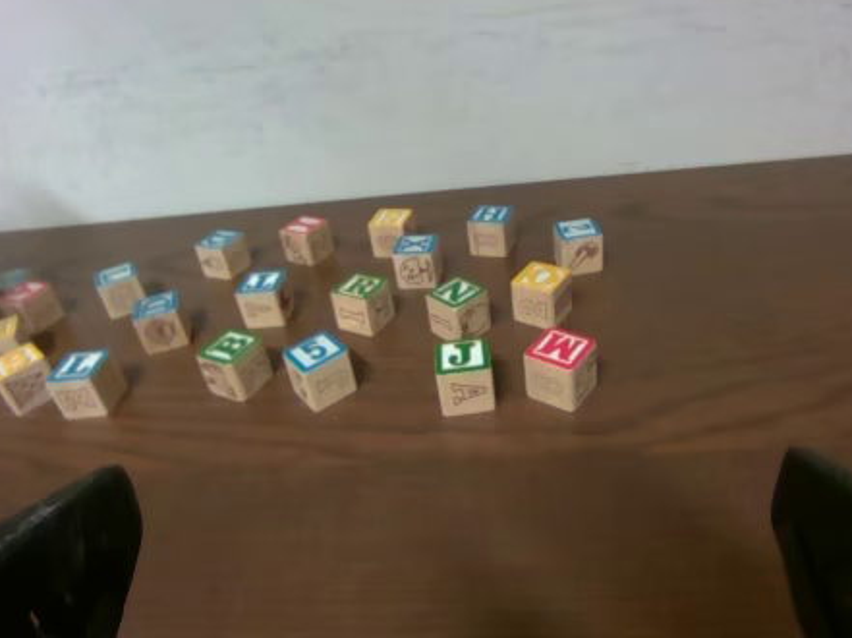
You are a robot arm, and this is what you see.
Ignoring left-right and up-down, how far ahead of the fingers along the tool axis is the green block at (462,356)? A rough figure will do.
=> 22 cm
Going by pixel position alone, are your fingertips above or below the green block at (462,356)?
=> below
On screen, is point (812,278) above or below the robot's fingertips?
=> above
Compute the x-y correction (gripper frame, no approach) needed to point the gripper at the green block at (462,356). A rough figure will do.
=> right: 1 cm, down: 10 cm
